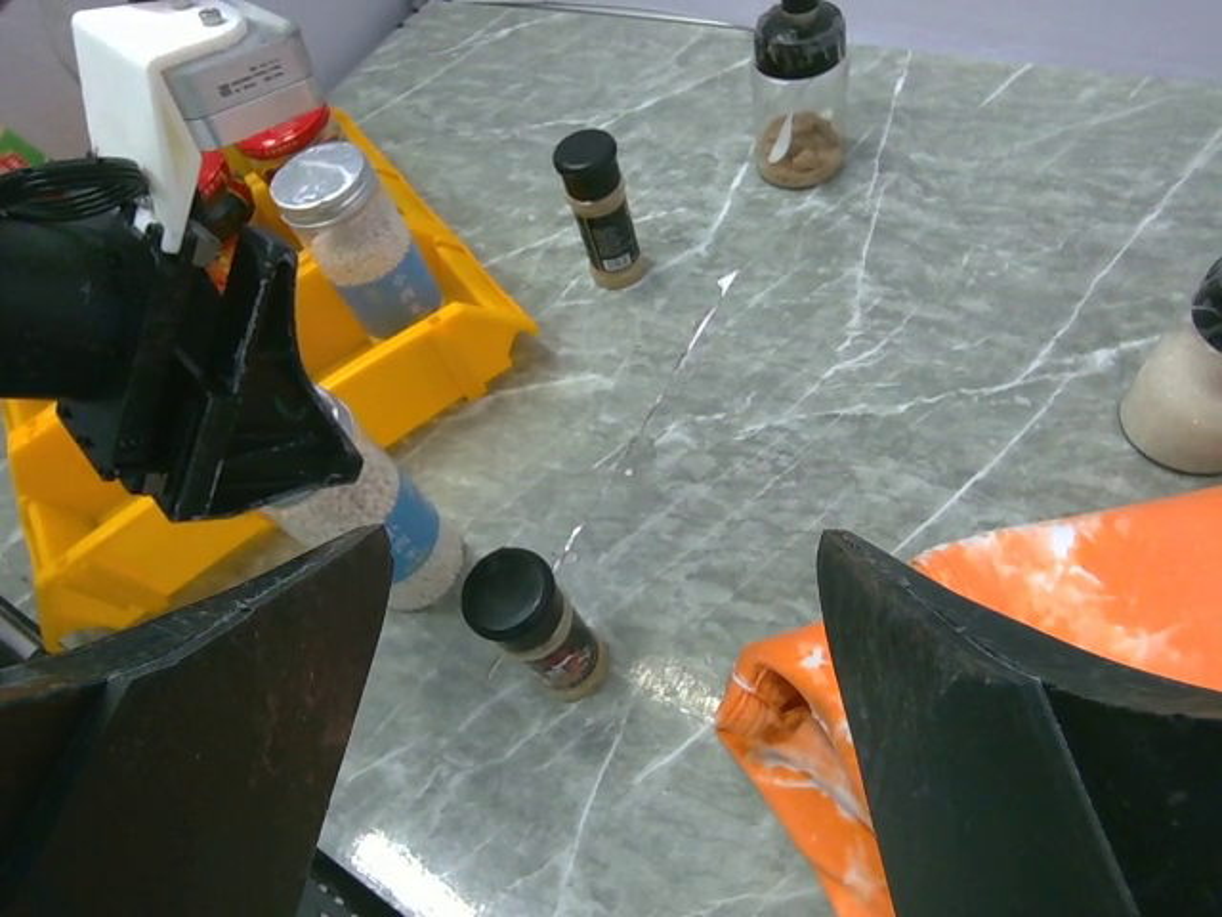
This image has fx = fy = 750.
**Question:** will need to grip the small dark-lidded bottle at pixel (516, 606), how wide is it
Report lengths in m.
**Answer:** roughly 0.033 m

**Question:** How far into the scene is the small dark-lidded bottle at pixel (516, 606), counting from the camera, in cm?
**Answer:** roughly 30.7 cm

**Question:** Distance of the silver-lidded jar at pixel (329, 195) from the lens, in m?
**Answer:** roughly 0.407 m

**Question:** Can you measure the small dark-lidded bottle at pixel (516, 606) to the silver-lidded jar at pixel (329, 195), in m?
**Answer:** roughly 0.255 m

